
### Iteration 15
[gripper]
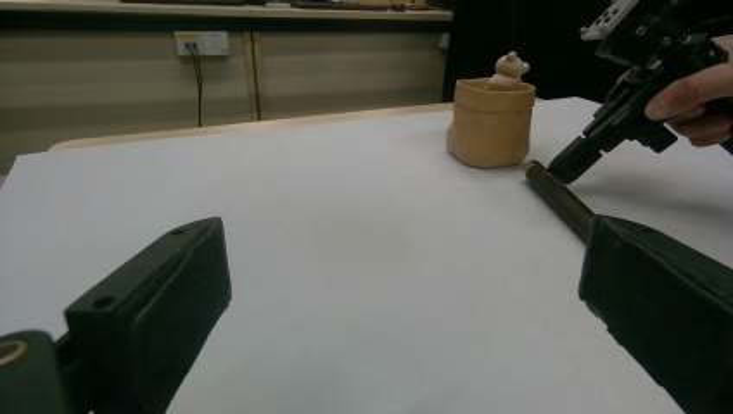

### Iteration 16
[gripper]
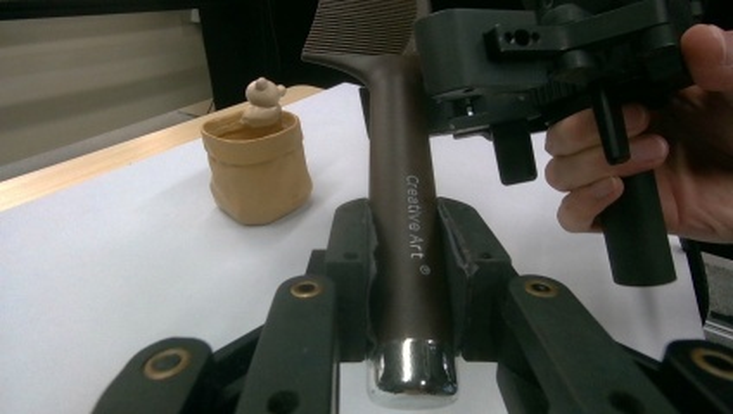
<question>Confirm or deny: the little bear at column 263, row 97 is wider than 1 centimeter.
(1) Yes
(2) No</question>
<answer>1</answer>
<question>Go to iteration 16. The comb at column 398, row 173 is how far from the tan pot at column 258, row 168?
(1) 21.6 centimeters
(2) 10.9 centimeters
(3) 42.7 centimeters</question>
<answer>1</answer>
